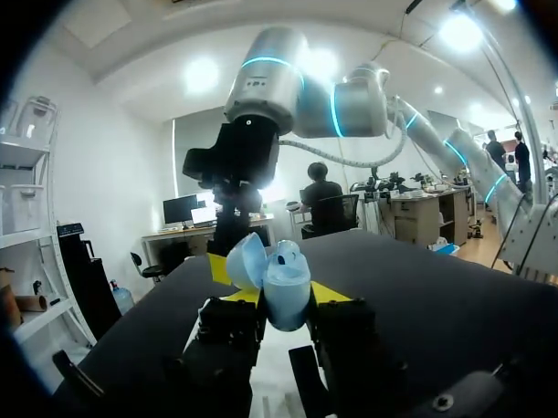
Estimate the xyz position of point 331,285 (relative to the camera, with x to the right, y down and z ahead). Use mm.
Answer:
(93, 135, 312)

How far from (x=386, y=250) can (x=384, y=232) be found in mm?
1886

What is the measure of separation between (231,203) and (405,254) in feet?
1.267

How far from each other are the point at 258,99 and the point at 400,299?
31.6cm

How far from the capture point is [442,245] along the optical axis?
122.7cm

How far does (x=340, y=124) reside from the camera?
0.902ft

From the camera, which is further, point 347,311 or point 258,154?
point 258,154

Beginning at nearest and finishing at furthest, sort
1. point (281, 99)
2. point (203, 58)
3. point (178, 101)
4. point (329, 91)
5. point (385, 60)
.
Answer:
point (281, 99) < point (329, 91) < point (203, 58) < point (385, 60) < point (178, 101)

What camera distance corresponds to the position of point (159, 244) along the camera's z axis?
222.5cm

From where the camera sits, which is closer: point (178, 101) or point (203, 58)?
point (203, 58)

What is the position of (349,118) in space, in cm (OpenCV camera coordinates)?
(10.8, -14.2, 26.2)

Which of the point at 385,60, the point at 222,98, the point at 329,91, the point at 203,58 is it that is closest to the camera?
the point at 329,91

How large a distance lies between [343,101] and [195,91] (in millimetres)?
2565

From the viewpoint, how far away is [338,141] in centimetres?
260.0

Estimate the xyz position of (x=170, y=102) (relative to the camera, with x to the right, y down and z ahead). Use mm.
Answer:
(-1532, -1481, 2070)

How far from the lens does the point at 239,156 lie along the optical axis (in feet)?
0.644

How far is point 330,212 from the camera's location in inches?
66.41

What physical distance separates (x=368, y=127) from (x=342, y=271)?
278 millimetres

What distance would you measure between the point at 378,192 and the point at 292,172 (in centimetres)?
116.1

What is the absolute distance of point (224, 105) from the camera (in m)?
2.561

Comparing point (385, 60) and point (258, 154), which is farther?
point (385, 60)

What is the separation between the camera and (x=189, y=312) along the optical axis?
0.889 feet

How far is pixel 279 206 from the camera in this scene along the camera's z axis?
8.360 ft
